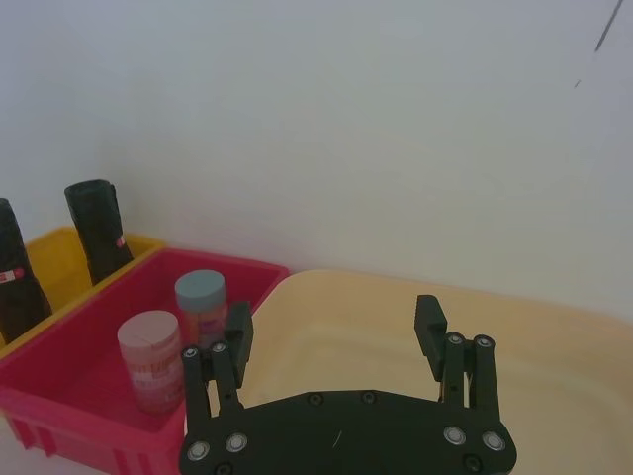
**Question:** Q: distance between point (383, 281) and point (360, 195), in centimetres?
**Answer:** Close to 9.5 centimeters.

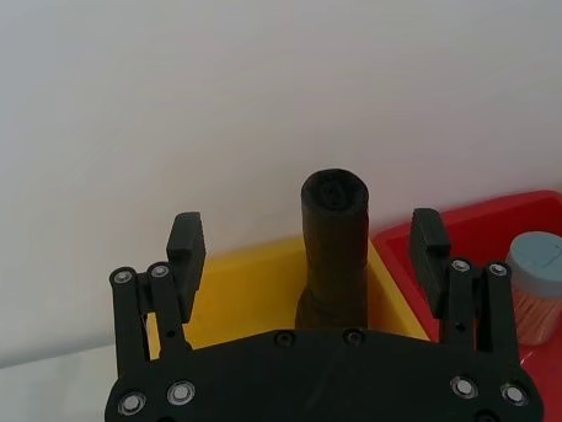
**Question:** Q: distance between point (39, 126) and point (126, 187), in centimetres?
**Answer:** Close to 6.7 centimeters.

